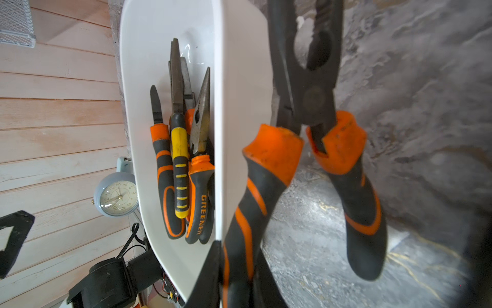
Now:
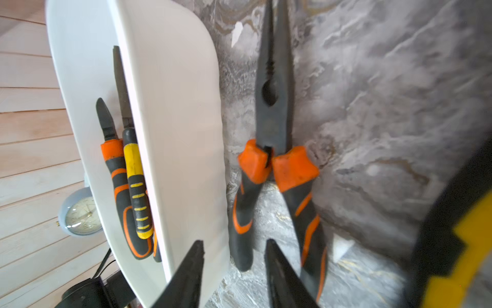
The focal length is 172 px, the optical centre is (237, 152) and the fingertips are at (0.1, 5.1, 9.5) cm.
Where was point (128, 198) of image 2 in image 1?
[170, 178]
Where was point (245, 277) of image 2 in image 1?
[275, 269]
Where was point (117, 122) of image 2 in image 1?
[164, 109]
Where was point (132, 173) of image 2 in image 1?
[178, 154]
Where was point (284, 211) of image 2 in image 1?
[328, 200]
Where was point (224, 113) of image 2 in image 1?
[273, 103]
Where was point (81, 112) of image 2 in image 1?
[135, 97]
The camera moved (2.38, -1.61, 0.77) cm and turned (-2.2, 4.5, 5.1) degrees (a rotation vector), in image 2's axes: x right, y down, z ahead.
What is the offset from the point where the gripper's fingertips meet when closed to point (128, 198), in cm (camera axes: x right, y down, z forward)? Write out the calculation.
In image 1: (170, 178)
Lens distortion: small
Without the rotation = (170, 178) rotated by (2.2, -4.5, -5.1) degrees = (157, 179)
Shift in x = 157 - 128 = 29 px
Pixels from centre = 157 - 237 = -80 px
Depth = (focal length * move right - pixels from centre * move ahead) / shift = (172 * 2.38 - (-80) * 0.77) / 29 = (409.36 - (-61.6)) / 29 = 470.96 / 29 = 16.2 cm
Right of the camera ≈ -10.2 cm
Down from the camera ≈ 4.1 cm
Offset = (right, down, depth) - fingertips = (-10.2, 4.1, 16.2) - (0.1, 5.1, 9.5) = (-10.3, -1.0, 6.7) cm
Between the fingers? no
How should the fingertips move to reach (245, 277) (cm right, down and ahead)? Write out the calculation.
In image 1: (275, 269)
Lens distortion: small
Without the rotation = (275, 269) rotated by (2.2, -4.5, -5.1) degrees = (270, 255)
Shift in x = 270 - 245 = 25 px
Pixels from centre = 270 - 237 = 33 px
Depth = (focal length * move right - pixels from centre * move ahead) / shift = (172 * 2.38 - 33 * 0.77) / 25 = (409.36 - 25.41) / 25 = 383.95 / 25 = 15.4 cm
Right of the camera ≈ 0.7 cm
Down from the camera ≈ 10.5 cm
Offset = (right, down, depth) - fingertips = (0.7, 10.5, 15.4) - (0.1, 5.1, 9.5) = (0.6, 5.4, 5.9) cm
Between the fingers? no
